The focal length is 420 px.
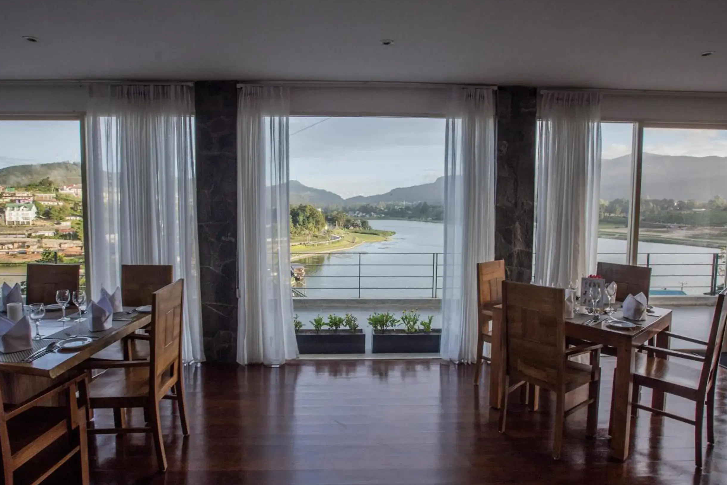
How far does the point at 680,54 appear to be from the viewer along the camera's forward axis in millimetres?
2932

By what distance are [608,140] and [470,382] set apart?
8.77 ft

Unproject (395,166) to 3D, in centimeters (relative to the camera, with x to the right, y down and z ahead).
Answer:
(37, -87, 481)

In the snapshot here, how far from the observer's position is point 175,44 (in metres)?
2.78

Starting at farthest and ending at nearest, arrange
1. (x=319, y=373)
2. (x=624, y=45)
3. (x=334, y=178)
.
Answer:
(x=334, y=178), (x=319, y=373), (x=624, y=45)

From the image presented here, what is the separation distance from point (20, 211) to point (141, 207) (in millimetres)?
1274

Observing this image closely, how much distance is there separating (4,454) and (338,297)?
4.38m

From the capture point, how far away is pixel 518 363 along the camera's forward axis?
263 centimetres

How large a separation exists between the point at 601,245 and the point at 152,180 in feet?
14.2

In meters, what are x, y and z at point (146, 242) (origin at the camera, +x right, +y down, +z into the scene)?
(-1.96, 0.00, 3.73)

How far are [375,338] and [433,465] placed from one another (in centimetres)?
181

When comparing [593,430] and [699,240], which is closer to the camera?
[593,430]

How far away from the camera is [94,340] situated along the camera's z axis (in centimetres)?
217

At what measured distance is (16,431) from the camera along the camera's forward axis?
1868 mm

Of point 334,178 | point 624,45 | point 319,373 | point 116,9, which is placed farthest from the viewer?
point 334,178

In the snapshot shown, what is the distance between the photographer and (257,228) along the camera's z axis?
3.75 metres

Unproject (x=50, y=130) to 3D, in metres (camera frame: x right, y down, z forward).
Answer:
(-2.92, -1.05, 3.85)

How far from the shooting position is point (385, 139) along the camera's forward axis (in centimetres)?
464

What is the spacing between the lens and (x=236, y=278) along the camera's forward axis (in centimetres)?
382

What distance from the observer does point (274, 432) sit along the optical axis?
2682mm

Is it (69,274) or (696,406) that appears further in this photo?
(69,274)

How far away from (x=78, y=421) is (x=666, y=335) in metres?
3.59

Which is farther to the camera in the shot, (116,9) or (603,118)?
(603,118)
